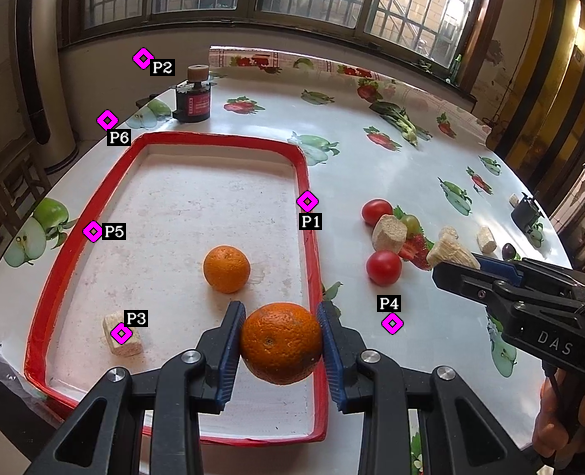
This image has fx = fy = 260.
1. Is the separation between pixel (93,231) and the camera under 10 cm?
Nope.
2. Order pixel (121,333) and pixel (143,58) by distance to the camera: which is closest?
Pixel (121,333).
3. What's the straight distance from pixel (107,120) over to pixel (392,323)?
208.4 cm.
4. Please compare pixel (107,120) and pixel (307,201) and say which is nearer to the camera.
Pixel (307,201).
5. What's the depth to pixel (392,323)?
20.5 cm.
